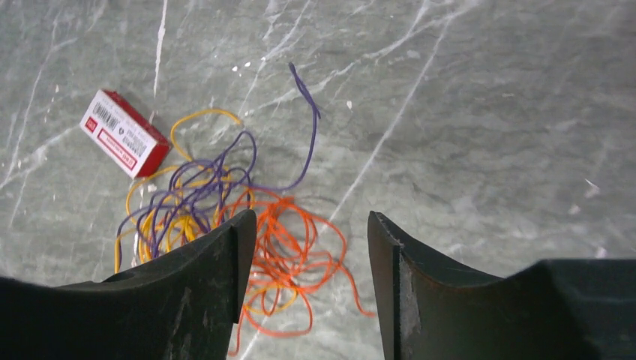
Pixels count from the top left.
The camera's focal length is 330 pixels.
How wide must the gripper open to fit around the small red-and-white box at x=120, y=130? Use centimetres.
The real width of the small red-and-white box at x=120, y=130 is roughly 4.1 cm.
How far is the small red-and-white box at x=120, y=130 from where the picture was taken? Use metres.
From the viewpoint of this photo, the small red-and-white box at x=120, y=130 is 0.256 m away.
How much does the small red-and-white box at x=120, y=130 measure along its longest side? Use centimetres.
End to end, the small red-and-white box at x=120, y=130 spans about 7.4 cm.
